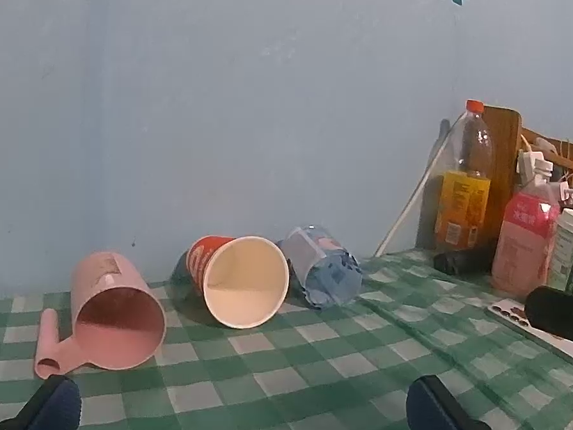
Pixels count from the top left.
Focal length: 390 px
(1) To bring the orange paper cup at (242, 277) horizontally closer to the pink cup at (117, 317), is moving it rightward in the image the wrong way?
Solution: yes
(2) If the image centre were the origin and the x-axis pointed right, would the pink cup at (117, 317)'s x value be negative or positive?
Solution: negative
